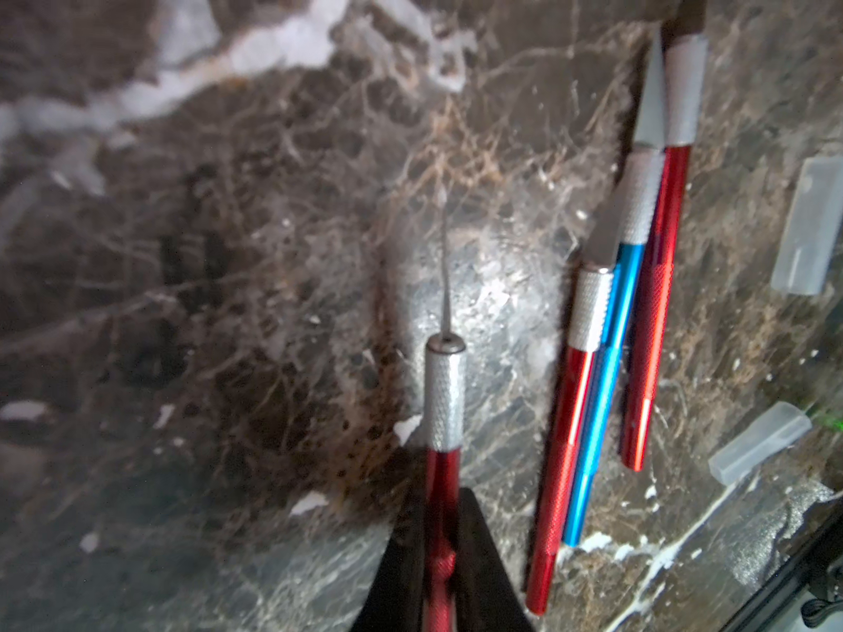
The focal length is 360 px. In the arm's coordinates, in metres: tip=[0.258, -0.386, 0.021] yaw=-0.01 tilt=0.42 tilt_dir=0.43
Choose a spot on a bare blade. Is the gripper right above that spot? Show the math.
Bare blade: pixel (648, 135)
Spot straight below the gripper: (432, 495)
Offset right in the picture ≈ 0.053 m
Offset up in the picture ≈ 0.088 m
Picture right, in the arm's axes = (cos(yaw), sin(yaw)) = (cos(-0.01), sin(-0.01)) = (1.000, -0.010)
Picture up, in the arm's axes = (-sin(yaw), cos(yaw)) = (0.010, 1.000)
Move = offset right · picture right + offset up · picture up = 0.053 · (1.000, -0.010) + 0.088 · (0.010, 1.000) = (0.054, 0.087) m
Goal = tip + move = (0.258, -0.386) + (0.054, 0.087) = (0.312, -0.299) m
Length of the move = √(0.054² + 0.087²) = 0.102 m
Lined up (within 0.02 m)? 0.102 ≥ 0.02, so no
